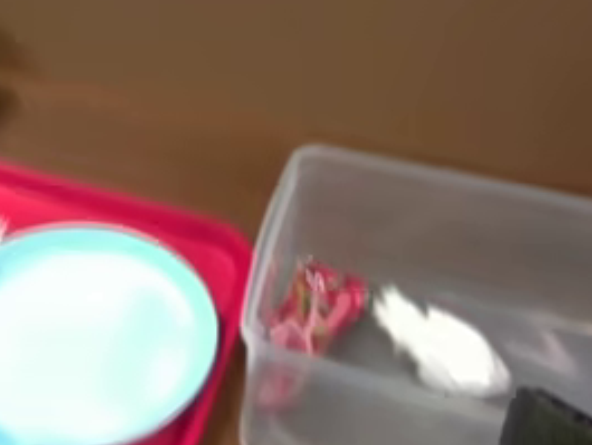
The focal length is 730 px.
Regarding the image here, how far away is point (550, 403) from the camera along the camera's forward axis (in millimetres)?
95

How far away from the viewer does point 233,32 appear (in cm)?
64.4

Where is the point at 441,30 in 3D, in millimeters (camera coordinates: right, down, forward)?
(116, -158, 615)

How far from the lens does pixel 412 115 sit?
2.186 ft

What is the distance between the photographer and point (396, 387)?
35.7 centimetres

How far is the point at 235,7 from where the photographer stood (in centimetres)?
62.9

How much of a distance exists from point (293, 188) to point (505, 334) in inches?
7.10

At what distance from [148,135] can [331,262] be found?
0.746 feet

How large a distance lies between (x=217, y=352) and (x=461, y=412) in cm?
16.6

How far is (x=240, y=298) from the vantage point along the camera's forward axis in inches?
19.86

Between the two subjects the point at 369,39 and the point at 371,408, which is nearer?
the point at 371,408

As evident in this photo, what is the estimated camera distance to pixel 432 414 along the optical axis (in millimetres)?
361

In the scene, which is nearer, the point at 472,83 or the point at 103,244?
the point at 103,244

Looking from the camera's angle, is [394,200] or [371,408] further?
[394,200]

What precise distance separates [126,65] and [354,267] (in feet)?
1.020

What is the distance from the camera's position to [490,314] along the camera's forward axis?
1.765 feet

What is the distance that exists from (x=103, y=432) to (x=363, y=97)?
1.250 ft

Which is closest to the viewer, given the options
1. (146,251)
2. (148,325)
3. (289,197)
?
(289,197)

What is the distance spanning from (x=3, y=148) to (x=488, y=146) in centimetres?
42.8

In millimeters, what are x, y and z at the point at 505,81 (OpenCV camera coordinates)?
(169, -118, 632)

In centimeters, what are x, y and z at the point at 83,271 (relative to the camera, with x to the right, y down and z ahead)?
(-15.1, 3.6, 50.3)

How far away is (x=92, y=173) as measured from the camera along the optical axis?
601 millimetres

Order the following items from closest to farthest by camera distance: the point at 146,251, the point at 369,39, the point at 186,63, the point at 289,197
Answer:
1. the point at 289,197
2. the point at 146,251
3. the point at 369,39
4. the point at 186,63
